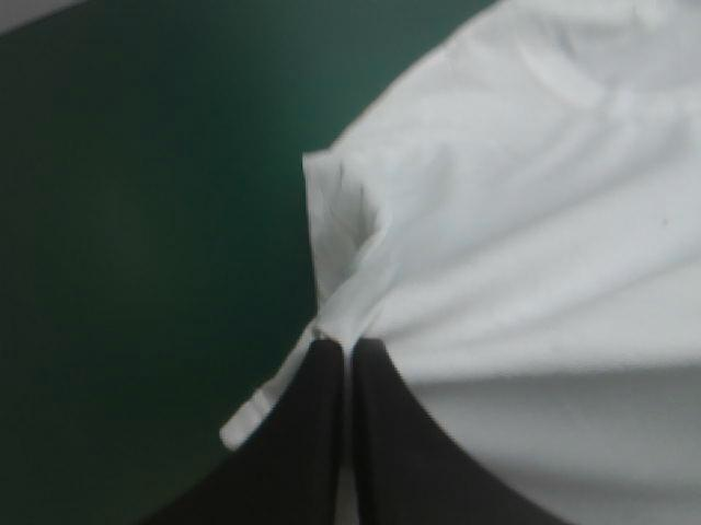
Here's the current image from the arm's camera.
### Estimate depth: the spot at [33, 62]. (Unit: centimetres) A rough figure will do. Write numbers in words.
Forty-four centimetres.

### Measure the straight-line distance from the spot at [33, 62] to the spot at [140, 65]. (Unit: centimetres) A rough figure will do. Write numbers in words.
Nine centimetres.

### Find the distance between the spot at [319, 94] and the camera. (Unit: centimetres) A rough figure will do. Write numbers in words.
Thirty-nine centimetres.

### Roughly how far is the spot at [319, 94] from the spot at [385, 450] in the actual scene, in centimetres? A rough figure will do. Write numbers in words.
Thirty-four centimetres.

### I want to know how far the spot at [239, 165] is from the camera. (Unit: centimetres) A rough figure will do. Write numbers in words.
Thirty-nine centimetres.

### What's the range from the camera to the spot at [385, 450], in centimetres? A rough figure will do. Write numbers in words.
Eight centimetres.

